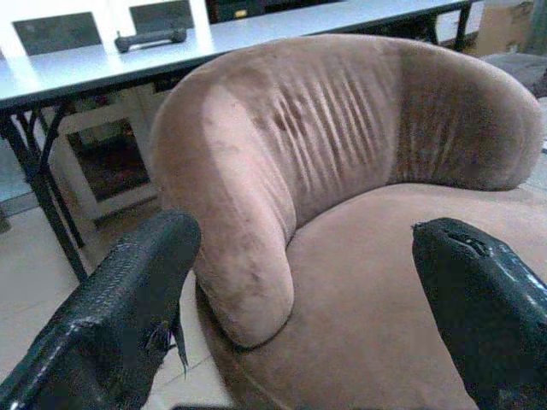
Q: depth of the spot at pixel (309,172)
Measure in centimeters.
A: about 74.3 cm
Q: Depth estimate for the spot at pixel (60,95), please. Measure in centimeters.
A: about 68.5 cm
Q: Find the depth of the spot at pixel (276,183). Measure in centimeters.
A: about 65.0 cm
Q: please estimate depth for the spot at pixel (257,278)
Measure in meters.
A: about 0.456 m
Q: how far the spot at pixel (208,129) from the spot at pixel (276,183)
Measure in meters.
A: about 0.172 m
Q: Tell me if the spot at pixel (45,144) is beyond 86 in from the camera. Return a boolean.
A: false
